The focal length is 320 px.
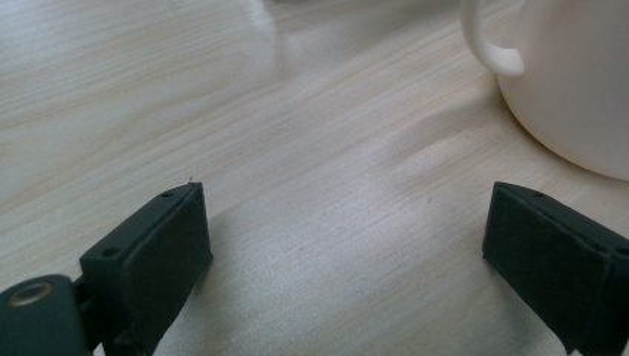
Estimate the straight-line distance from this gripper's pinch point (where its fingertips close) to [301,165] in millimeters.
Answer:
19

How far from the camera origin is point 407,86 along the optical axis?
131mm

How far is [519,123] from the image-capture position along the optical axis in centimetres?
12.3

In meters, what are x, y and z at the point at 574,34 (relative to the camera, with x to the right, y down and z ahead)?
(0.074, -0.041, 0.091)

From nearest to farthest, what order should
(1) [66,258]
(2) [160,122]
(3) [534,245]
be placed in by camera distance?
(3) [534,245]
(1) [66,258]
(2) [160,122]

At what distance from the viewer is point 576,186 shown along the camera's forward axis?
11.1 centimetres

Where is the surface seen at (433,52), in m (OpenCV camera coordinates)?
(0.052, -0.055, 0.140)

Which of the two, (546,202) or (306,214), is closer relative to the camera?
(546,202)

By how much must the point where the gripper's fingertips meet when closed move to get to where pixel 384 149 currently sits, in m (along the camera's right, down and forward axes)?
(0.016, -0.018, 0.004)

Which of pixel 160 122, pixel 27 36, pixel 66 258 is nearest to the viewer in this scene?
pixel 66 258

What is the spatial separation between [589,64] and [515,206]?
51 millimetres

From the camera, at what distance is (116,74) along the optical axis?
0.435 feet

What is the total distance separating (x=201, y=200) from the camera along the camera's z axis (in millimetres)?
85

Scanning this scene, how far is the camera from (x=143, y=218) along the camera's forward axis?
0.068 metres

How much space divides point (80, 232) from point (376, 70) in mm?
123

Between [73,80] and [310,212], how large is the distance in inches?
4.46

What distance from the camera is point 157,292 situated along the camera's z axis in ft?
0.215

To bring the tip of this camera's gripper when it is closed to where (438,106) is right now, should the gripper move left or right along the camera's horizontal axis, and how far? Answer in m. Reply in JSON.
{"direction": "right", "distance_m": 0.039}

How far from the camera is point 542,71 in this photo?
103 mm

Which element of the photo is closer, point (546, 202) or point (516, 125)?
point (546, 202)

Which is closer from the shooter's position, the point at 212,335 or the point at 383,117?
the point at 212,335

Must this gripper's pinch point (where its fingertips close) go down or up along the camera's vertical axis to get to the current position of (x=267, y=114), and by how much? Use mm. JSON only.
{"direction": "up", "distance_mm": 32}

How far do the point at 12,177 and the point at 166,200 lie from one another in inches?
3.08

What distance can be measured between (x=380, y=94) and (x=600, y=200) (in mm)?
84

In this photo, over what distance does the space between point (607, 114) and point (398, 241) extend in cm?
7.2

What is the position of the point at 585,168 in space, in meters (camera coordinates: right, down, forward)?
(0.097, -0.004, 0.114)

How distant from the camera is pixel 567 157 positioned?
11.1cm
